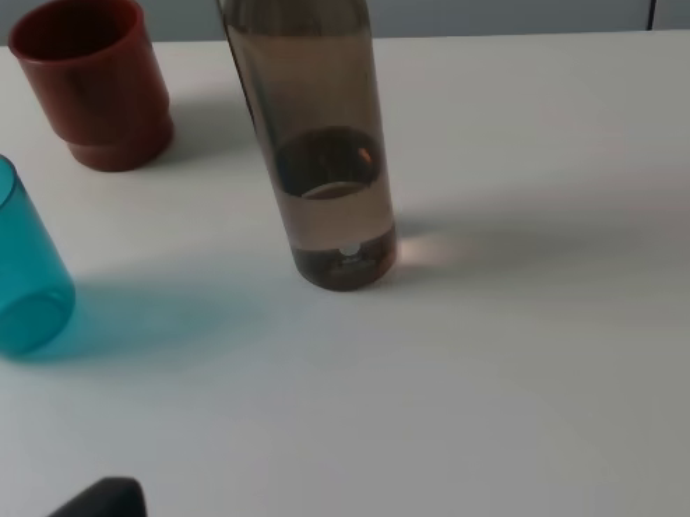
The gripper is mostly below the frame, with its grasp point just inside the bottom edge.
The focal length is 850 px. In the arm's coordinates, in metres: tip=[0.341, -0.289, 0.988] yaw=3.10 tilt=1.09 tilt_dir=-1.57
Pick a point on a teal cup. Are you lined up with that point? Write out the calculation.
Teal cup: at (24, 275)
Spot straight below the gripper: below the picture
Error right in the picture ≈ -0.222 m
Error up in the picture ≈ 0.225 m
Picture right, in the arm's axes = (cos(yaw), sin(yaw)) = (cos(3.10), sin(3.10)) = (-0.999, 0.042)
Picture up, in the arm's axes = (-sin(yaw), cos(yaw)) = (-0.042, -0.999)
Move = error right × picture right + error up × picture up = -0.222 × (-0.999, 0.042) + 0.225 × (-0.042, -0.999) = (0.212, -0.234) m
Target = tip + move = (0.341, -0.289) + (0.212, -0.234) = (0.553, -0.523) m
Length of the move = √(0.212² + (-0.234)²) = 0.316 m
Lined up (within 0.02 m)? 0.316 ≥ 0.02, so no
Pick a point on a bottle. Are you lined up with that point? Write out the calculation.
Bottle: at (314, 127)
Spot straight below the gripper: below the picture
Error right in the picture ≈ -0.068 m
Error up in the picture ≈ 0.251 m
Picture right, in the arm's axes = (cos(yaw), sin(yaw)) = (cos(3.10), sin(3.10)) = (-0.999, 0.042)
Picture up, in the arm's axes = (-sin(yaw), cos(yaw)) = (-0.042, -0.999)
Move = error right × picture right + error up × picture up = -0.068 × (-0.999, 0.042) + 0.251 × (-0.042, -0.999) = (0.057, -0.254) m
Target = tip + move = (0.341, -0.289) + (0.057, -0.254) = (0.398, -0.543) m
Length of the move = √(0.057² + (-0.254)²) = 0.260 m
Lined up (within 0.02 m)? 0.260 ≥ 0.02, so no
